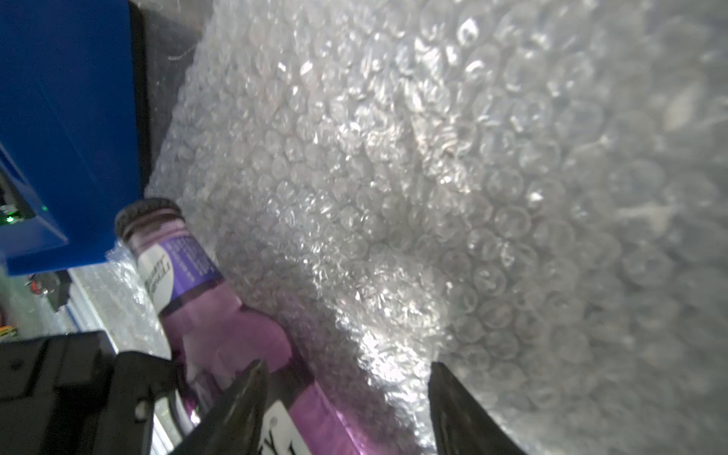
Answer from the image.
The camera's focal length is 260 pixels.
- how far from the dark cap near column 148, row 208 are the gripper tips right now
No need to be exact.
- 12 cm
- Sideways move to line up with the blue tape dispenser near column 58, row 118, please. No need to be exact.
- Left by 15 cm
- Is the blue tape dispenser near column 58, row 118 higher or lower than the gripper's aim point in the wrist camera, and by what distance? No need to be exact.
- Up by 8 cm
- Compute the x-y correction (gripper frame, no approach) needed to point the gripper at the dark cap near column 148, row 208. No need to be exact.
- Left by 10 cm, up by 4 cm
